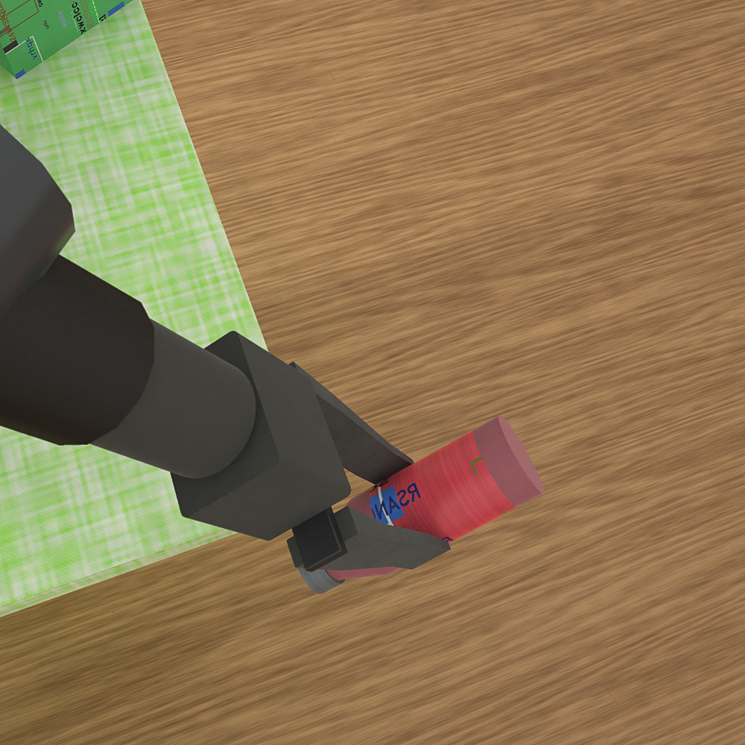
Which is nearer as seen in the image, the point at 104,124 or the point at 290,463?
the point at 290,463

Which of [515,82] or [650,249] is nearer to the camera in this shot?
[650,249]

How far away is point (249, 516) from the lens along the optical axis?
1.005 feet

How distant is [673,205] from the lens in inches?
59.87

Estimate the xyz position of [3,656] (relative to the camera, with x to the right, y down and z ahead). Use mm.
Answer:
(-504, 388, 1157)

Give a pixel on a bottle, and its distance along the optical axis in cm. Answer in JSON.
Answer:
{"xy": [447, 492], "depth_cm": 42.1}

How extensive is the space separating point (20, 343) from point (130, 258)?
423mm

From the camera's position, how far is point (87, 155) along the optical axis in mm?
637

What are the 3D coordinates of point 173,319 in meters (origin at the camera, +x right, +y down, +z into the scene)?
(-0.139, -0.037, 0.589)

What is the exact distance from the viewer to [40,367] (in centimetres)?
20.7

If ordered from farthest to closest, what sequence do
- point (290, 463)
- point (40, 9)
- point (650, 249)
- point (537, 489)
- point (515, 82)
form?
point (515, 82), point (650, 249), point (40, 9), point (537, 489), point (290, 463)

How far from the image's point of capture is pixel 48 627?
117.5 cm

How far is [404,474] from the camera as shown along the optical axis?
1.439 feet

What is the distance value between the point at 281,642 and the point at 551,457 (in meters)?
0.493

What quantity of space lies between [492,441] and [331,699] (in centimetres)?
86.0

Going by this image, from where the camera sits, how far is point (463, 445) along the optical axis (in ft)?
1.402

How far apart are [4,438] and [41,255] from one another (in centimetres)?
39.2

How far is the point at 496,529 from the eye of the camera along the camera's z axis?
1.270 metres
